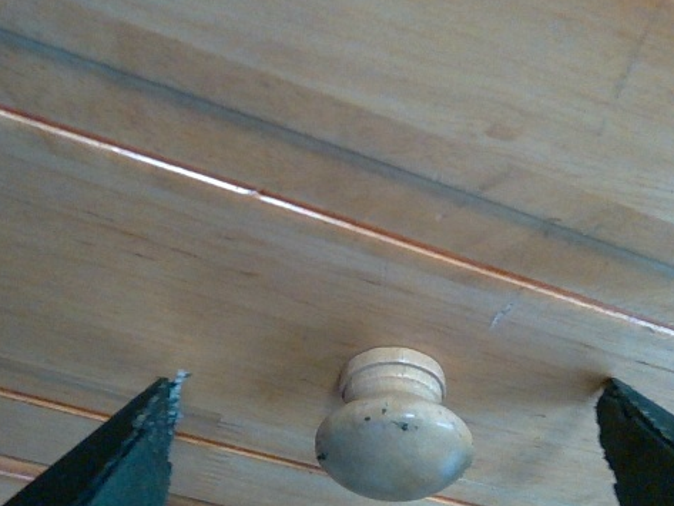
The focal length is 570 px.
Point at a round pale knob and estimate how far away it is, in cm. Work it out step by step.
Pixel: (393, 445)
Edges: (353, 357), (417, 499)
Size in the image = √((417 - 353)² + (499 - 357)²) = 156 px
Physical size ≈ 2.5 cm
Distance from the camera = focal length × physical size / size in the image = 570 × 2.5 / 156 = 9.1 cm
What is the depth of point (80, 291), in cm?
9.5
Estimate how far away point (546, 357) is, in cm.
9.7
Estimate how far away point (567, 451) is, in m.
0.116
